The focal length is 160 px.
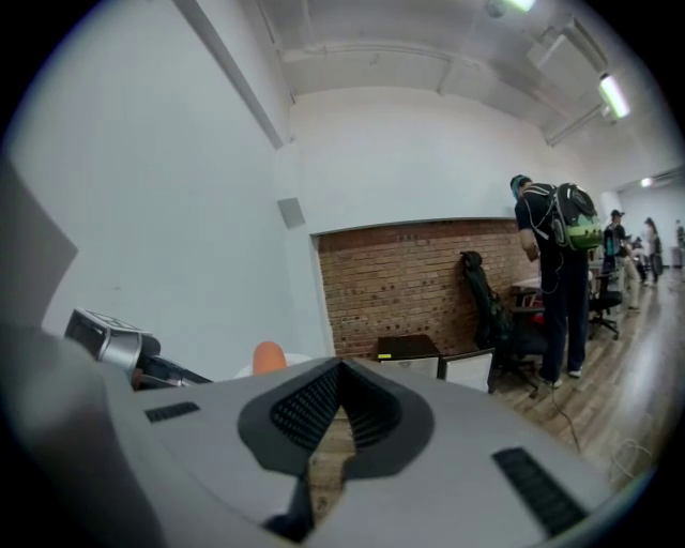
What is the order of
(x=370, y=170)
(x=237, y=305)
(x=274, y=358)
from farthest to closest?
(x=370, y=170) > (x=237, y=305) > (x=274, y=358)

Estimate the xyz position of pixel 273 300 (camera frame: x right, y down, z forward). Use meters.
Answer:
(-0.409, 0.147, 0.888)

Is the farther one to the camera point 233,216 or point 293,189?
point 293,189

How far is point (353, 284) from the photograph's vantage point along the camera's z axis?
1.370m

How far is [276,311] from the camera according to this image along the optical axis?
0.904 metres

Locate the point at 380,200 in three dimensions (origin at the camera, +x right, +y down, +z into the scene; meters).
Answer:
(0.289, -0.586, 1.186)

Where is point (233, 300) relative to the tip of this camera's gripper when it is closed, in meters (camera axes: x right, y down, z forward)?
(-0.440, 0.050, 0.471)

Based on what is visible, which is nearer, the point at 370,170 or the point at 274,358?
the point at 274,358

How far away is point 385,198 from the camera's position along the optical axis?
1183 mm

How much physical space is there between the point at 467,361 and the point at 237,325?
1298 mm

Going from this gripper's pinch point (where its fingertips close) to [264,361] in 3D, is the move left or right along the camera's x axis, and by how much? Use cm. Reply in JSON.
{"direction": "left", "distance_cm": 9.7}

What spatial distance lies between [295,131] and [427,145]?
4.054ft

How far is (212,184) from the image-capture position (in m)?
0.479

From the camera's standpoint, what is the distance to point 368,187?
46.65 inches

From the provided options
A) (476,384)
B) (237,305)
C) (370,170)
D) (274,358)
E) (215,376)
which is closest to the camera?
(274,358)

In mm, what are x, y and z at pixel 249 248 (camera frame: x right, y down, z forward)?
(-461, -129, 721)

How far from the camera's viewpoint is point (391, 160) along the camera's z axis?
1.165m

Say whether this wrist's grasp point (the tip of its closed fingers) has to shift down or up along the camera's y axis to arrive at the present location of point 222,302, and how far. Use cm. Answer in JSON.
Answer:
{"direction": "down", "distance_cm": 4.9}

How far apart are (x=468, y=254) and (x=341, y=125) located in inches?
61.76

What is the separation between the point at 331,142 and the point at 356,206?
661 millimetres

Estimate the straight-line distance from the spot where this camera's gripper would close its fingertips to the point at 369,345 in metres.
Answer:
1.407

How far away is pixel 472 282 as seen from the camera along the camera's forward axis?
3.359 feet

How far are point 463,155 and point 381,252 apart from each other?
1.288 meters

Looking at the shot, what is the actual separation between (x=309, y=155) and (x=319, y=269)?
39.60 inches

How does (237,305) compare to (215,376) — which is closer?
(215,376)

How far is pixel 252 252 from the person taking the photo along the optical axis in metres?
0.740

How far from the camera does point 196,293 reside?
40.5cm
